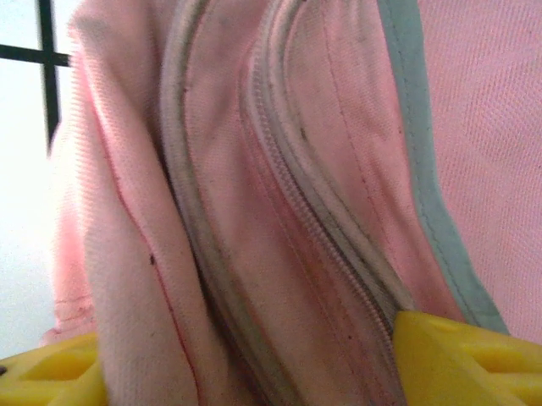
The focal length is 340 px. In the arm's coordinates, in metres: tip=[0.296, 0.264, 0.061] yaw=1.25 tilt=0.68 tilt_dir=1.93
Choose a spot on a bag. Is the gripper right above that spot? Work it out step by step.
Bag: pixel (252, 219)
Spot straight below the gripper: (278, 329)
Offset right in the picture ~ -0.005 m
Offset up in the picture ~ 0.031 m
Picture right, in the arm's axes = (cos(yaw), sin(yaw)) = (cos(1.25), sin(1.25)) = (0.315, 0.949)
Picture up, in the arm's axes = (-sin(yaw), cos(yaw)) = (-0.949, 0.315)
Move = offset right * picture right + offset up * picture up = -0.005 * (0.315, 0.949) + 0.031 * (-0.949, 0.315) = (-0.031, 0.005) m
Target = tip + move = (0.296, 0.264) + (-0.031, 0.005) = (0.265, 0.269) m
Length of the move = sqrt((-0.031)**2 + 0.005**2) = 0.031 m
Lined up (within 0.02 m)? 0.031 >= 0.02, so no
